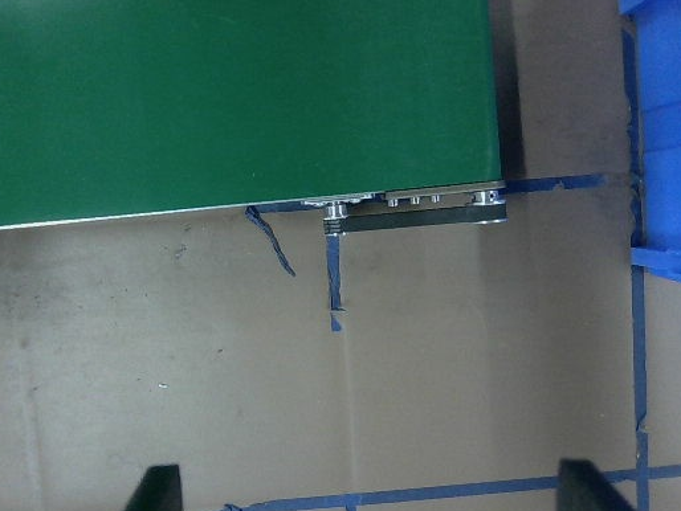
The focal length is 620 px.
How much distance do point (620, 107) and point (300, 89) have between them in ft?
0.838

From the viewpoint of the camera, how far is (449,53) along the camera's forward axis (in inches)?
15.74

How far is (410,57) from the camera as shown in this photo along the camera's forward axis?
0.399 metres

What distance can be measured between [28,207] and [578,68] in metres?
0.408

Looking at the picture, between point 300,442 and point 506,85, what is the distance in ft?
1.054

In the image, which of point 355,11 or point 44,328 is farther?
point 44,328

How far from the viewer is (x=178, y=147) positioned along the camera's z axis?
15.56 inches

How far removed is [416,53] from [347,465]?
12.43 inches

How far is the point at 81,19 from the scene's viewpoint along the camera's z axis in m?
0.387

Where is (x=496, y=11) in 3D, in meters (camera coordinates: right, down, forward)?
(0.117, -0.185, 0.469)

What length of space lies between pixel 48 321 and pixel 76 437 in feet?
0.312

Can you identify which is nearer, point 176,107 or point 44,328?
point 176,107

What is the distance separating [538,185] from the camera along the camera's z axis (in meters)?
0.482

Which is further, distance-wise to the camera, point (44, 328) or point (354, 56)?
point (44, 328)

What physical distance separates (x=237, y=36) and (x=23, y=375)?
12.09 inches

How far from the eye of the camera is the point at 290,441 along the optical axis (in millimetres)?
489

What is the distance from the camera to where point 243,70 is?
0.394 meters

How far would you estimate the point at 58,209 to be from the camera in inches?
15.51

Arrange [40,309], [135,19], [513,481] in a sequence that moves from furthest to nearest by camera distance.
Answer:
[513,481] > [40,309] > [135,19]

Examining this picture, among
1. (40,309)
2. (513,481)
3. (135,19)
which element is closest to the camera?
(135,19)

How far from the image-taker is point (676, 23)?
421 millimetres

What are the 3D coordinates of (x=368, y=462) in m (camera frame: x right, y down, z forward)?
(0.023, 0.166, 0.494)

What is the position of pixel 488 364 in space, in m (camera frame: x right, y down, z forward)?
(0.117, 0.087, 0.493)
